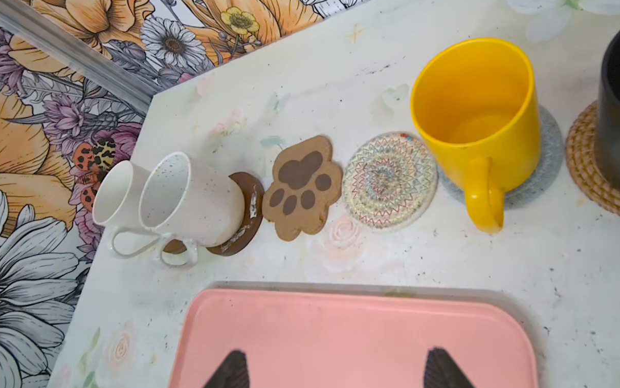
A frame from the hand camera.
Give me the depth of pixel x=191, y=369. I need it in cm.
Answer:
Around 42.8 cm.
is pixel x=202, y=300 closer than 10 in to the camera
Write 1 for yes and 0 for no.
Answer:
0
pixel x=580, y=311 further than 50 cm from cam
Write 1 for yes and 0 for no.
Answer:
0
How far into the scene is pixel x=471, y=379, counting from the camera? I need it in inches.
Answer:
10.0 in.
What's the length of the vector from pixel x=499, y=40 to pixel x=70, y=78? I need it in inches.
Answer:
It's about 31.9 in.
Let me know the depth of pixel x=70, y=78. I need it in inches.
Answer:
28.8 in or so.
